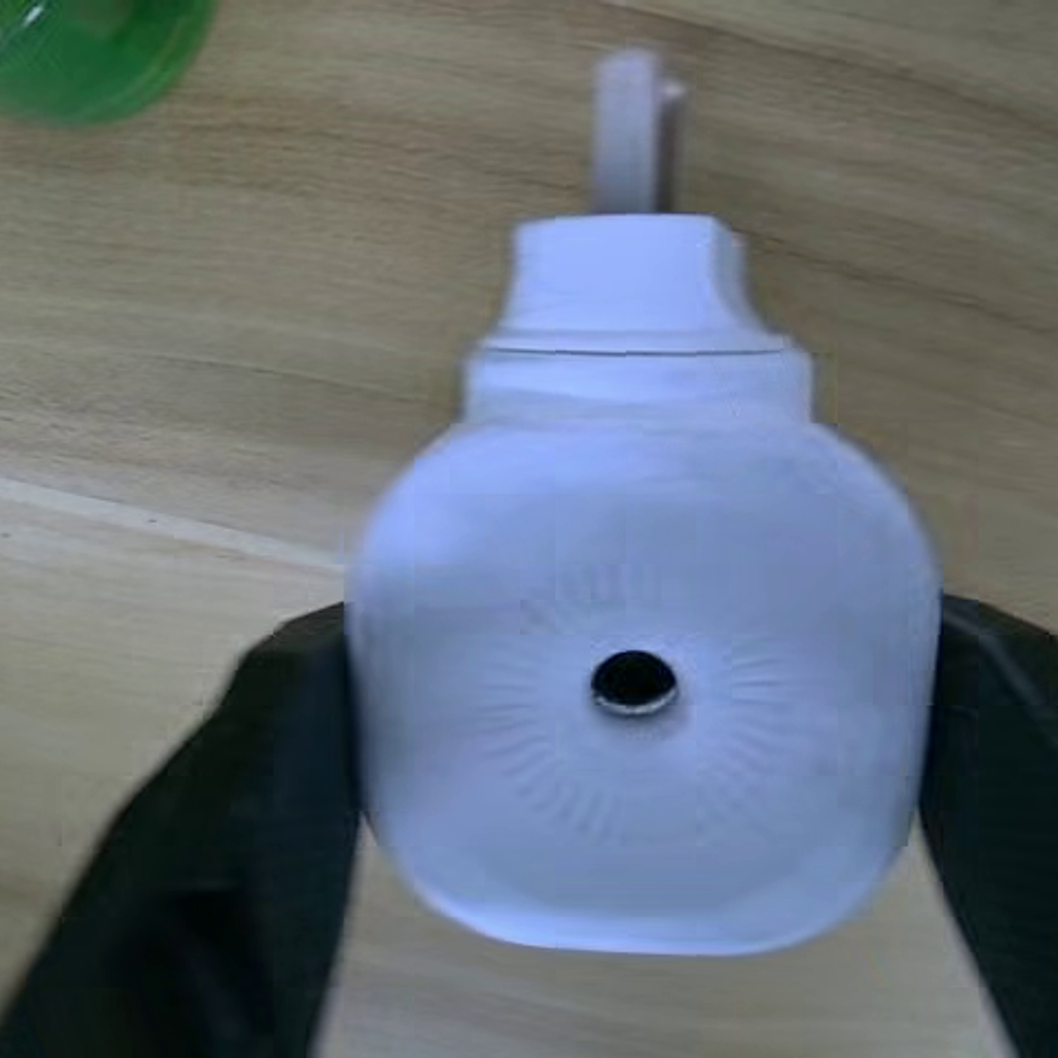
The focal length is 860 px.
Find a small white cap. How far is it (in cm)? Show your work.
Position in the image: (627, 281)
Opposite edges: (638, 214), (638, 351)
Size in pixels = 351 - 214 = 137 px
Physical size ~ 1.4 cm
Depth = focal length * physical size / size in pixels = 860 * 1.4 / 137 = 8.8 cm
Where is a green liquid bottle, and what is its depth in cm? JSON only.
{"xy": [54, 60], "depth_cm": 9.4}
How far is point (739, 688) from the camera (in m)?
0.083
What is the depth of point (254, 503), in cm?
12.6
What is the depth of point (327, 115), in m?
0.109
